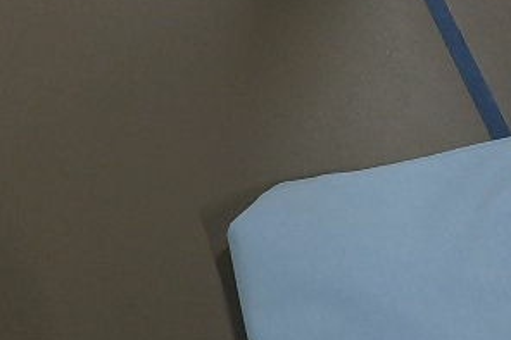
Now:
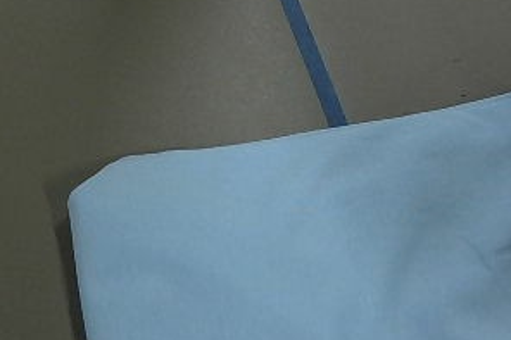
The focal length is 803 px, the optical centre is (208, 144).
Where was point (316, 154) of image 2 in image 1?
[480, 169]
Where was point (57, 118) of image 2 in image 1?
[210, 148]
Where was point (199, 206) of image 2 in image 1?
[360, 231]
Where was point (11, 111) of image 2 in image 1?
[164, 144]
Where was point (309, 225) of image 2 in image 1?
[479, 245]
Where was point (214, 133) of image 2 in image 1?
[370, 154]
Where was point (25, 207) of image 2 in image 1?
[184, 240]
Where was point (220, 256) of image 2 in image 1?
[386, 282]
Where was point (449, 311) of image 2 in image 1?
out of view
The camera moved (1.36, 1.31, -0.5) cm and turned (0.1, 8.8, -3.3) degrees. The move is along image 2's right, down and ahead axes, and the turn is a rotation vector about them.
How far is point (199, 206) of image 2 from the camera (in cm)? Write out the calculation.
Match in image 1: (360, 231)
Lens distortion: small
Without the rotation = (360, 231) rotated by (-0.1, -8.8, 3.3) degrees = (230, 236)
Parallax in x = 230 - 199 = 31 px
Pixels from centre = 230 - 208 = 22 px
Depth = (focal length * move right - pixels from centre * move ahead) / parallax = (803 * 1.36 - 22 * (-0.5)) / 31 = (1092.08 - (-11)) / 31 = 1103.08 / 31 = 35.6 cm
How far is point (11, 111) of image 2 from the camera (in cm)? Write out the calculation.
Match in image 1: (164, 144)
Lens distortion: small
Without the rotation = (164, 144) rotated by (-0.1, -8.8, 3.3) degrees = (38, 139)
Parallax in y = 139 - 111 = 28 px
Pixels from centre = 139 - 144 = -5 px
Depth = (focal length * move down - pixels from centre * move ahead) / parallax = (803 * 1.31 - (-5) * (-0.5)) / 28 = (1051.93 - 2.5) / 28 = 1049.43 / 28 = 37.5 cm
